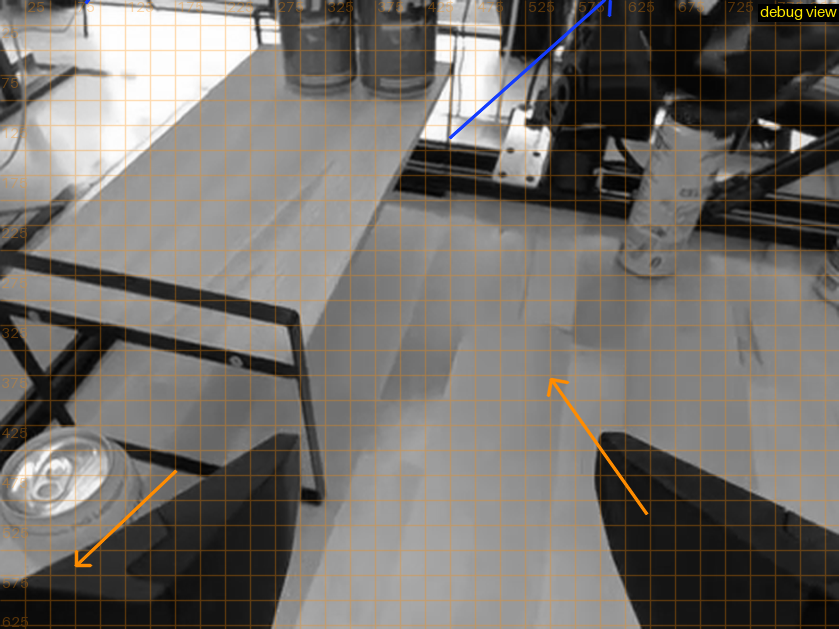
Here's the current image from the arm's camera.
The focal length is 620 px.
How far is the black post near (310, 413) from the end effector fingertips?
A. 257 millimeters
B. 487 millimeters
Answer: A. 257 millimeters
